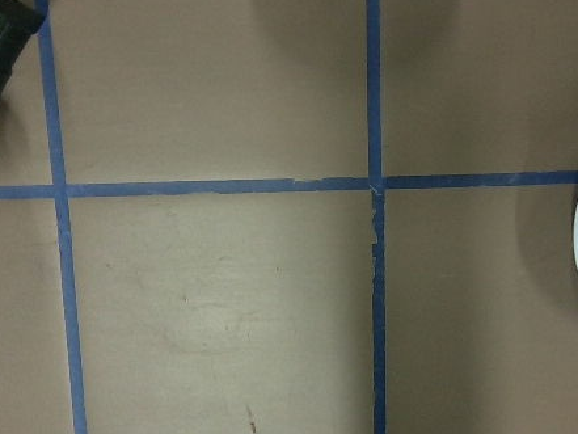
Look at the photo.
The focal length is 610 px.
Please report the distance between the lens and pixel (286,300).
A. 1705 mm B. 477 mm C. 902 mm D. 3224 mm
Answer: B
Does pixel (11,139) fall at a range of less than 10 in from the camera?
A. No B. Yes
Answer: A
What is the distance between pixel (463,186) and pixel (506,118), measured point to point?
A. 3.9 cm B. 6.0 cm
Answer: B
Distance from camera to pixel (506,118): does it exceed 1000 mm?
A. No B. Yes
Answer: A
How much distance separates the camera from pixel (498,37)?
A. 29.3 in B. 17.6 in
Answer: B
